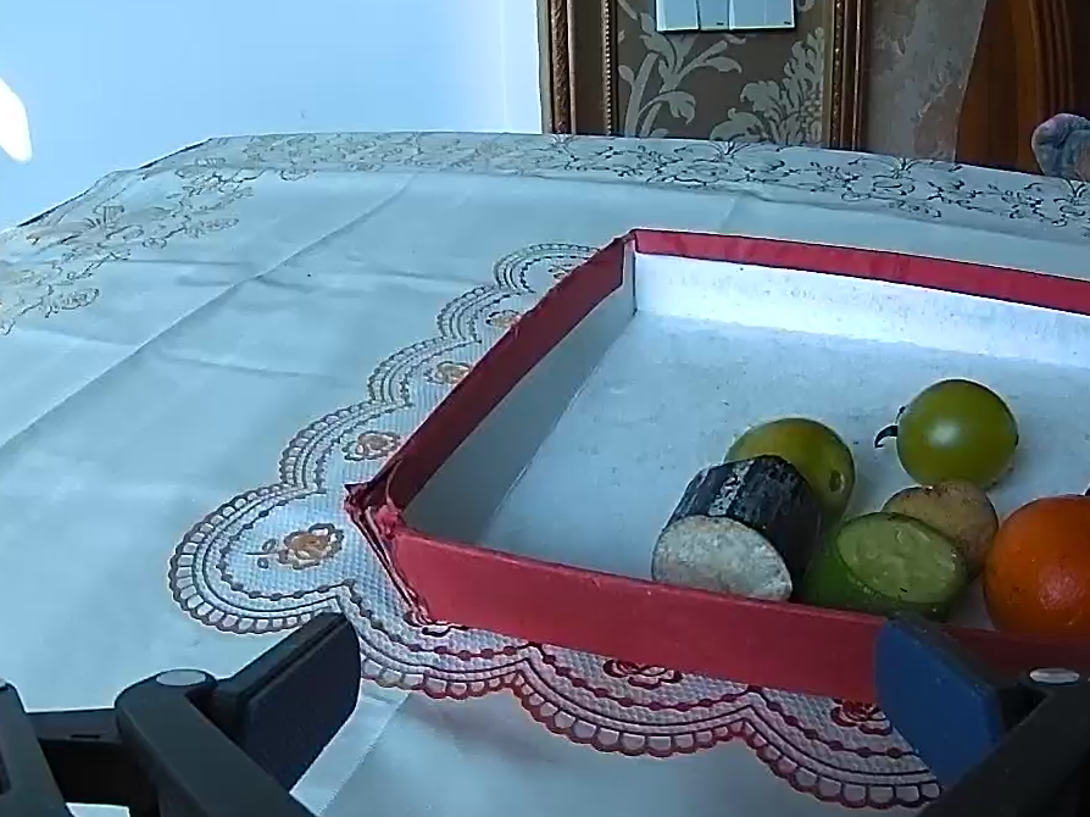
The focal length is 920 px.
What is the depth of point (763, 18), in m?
0.943
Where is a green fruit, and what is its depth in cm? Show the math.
Pixel: (808, 444)
Edge pixels: (752, 429), (852, 489)
Size in pixels = sqrt((852 - 752)^2 + (489 - 429)^2) = 117 px
True size ≈ 3.0 cm
Depth = focal length * true size / size in pixels = 920 * 3.0 / 117 = 23.6 cm
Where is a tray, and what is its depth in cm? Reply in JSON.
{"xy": [517, 516], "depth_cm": 25.1}
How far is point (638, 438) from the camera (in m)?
0.285
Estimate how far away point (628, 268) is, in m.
0.349
